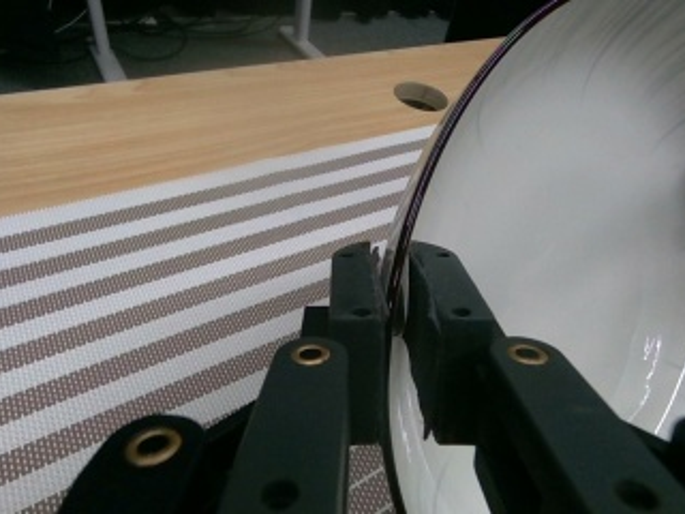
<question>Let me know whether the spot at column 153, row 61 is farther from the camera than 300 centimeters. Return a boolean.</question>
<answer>False</answer>
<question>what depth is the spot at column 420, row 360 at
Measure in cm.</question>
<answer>9 centimeters from the camera.</answer>
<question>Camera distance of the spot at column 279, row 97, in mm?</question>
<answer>I'd say 462 millimeters.</answer>
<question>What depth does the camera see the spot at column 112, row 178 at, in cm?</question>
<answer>I'd estimate 29 centimeters.</answer>
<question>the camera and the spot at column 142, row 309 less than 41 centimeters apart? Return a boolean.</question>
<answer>True</answer>
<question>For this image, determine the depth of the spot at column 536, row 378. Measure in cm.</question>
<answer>Around 7 centimeters.</answer>
